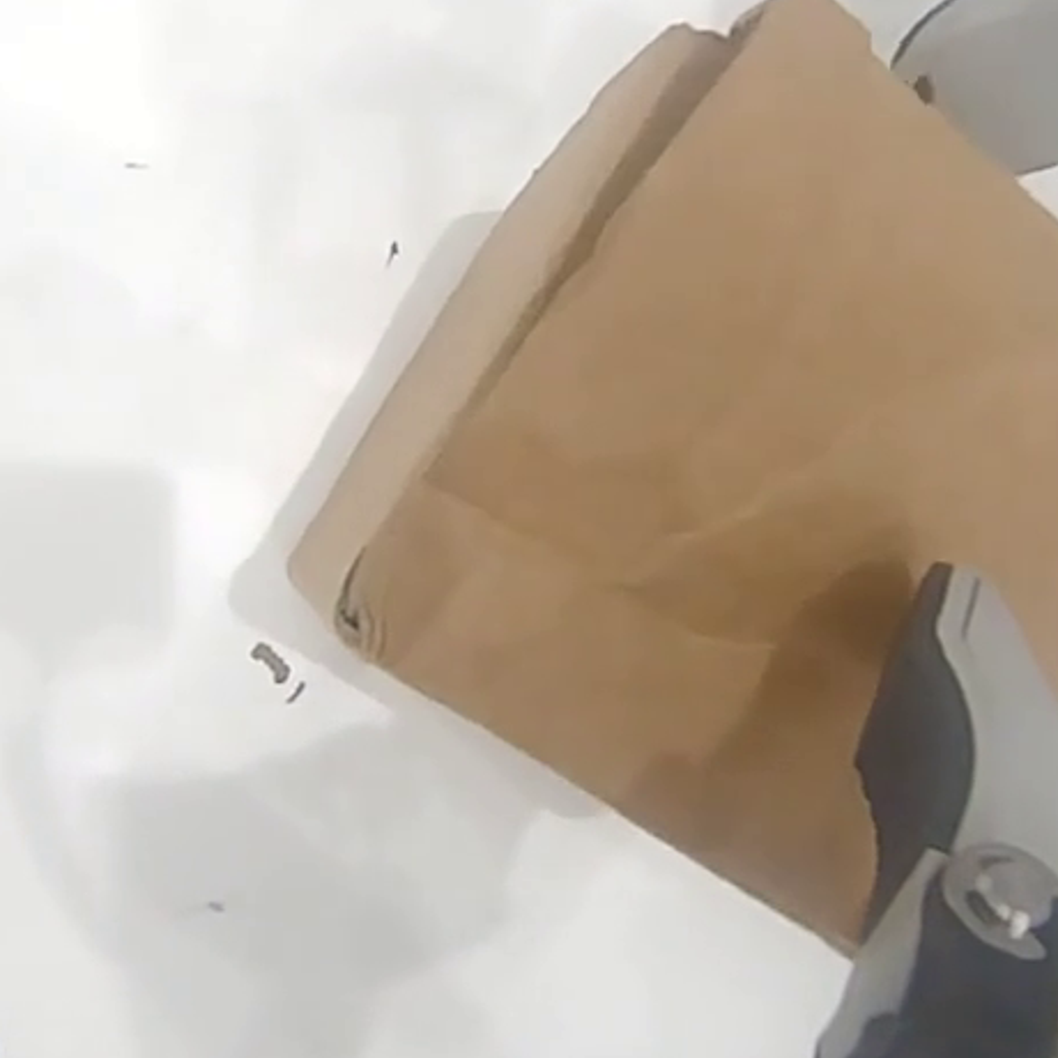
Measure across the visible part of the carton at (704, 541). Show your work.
Physical span ≈ 8.4 cm
Opposite edges: (516, 746), (1027, 191)
Apparent span = √((1027 - 516)² + (746 - 191)²) = 754 px
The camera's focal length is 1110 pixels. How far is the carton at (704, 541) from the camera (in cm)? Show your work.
Distance from the camera = focal length · physical span / apparent span = 1110 · 8.4 / 754 = 12.4 cm
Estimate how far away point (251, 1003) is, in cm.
19.7
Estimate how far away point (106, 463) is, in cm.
19.4
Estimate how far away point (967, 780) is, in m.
0.093
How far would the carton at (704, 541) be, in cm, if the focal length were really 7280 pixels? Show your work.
Distance from the camera = focal length · physical span / apparent span = 7280 · 8.4 / 754 = 81.1 cm
